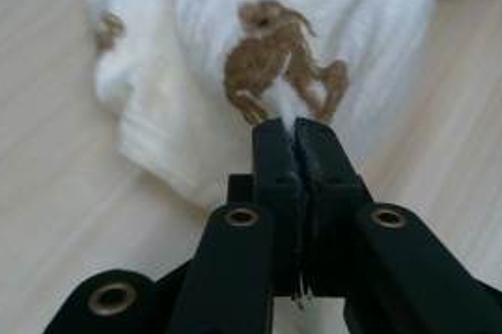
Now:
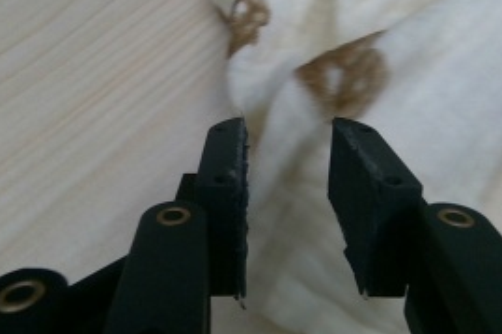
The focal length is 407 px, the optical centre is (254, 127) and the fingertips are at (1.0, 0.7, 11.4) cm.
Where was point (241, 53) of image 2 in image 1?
[104, 58]
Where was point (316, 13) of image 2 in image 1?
[166, 26]
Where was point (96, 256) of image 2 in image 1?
out of view
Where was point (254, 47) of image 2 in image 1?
[114, 53]
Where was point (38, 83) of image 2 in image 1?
out of view
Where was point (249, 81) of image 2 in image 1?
[110, 76]
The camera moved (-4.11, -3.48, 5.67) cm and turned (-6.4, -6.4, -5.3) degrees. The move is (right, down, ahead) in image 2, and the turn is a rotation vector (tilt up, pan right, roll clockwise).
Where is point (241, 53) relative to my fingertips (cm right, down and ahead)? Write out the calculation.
Match in image 1: (104, 58)
Lens distortion: small
Without the rotation = (104, 58) rotated by (6.4, 6.4, 5.3) degrees = (159, 2)
Parallax in x = 159 - 241 = -82 px
Pixels from centre = 159 - 254 = -95 px
Depth = (focal length * move right - pixels from centre * move ahead) / parallax = (407 * (-4.11) - (-95) * 5.67) / (-82) = (-1672.77 - (-538.65)) / (-82) = -1134.12 / (-82) = 13.8 cm
Right of the camera = (x - centre x) * depth / focal length = (241 - 254) * 13.8 / 407 = -0.4 cm
Down from the camera = (y - centre y) * depth / focal length = (53 - 127) * 13.8 / 407 = -2.5 cm
Offset = (right, down, depth) - fingertips = (-0.4, -2.5, 13.8) - (1.0, 0.7, 11.4) = (-1.4, -3.2, 2.4) cm
Between the fingers? no
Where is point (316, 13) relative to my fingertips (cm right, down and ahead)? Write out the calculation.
Match in image 1: (166, 26)
Lens distortion: small
Without the rotation = (166, 26) rotated by (6.4, 6.4, 5.3) degrees = (222, -28)
Parallax in x = 222 - 316 = -94 px
Pixels from centre = 222 - 254 = -32 px
Depth = (focal length * move right - pixels from centre * move ahead) / parallax = (407 * (-4.11) - (-32) * 5.67) / (-94) = (-1672.77 - (-181.44)) / (-94) = -1491.33 / (-94) = 15.9 cm
Right of the camera = (x - centre x) * depth / focal length = (316 - 254) * 15.9 / 407 = 2.4 cm
Down from the camera = (y - centre y) * depth / focal length = (13 - 127) * 15.9 / 407 = -4.5 cm
Offset = (right, down, depth) - fingertips = (2.4, -4.5, 15.9) - (1.0, 0.7, 11.4) = (1.4, -5.2, 4.5) cm
Between the fingers? no
